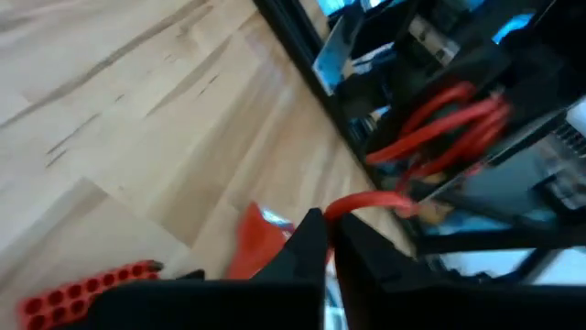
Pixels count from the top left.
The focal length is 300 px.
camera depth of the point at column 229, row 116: 11.0 in
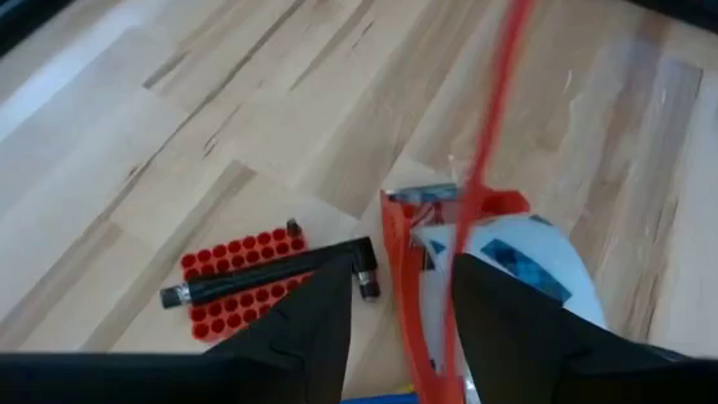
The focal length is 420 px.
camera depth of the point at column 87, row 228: 9.2 in
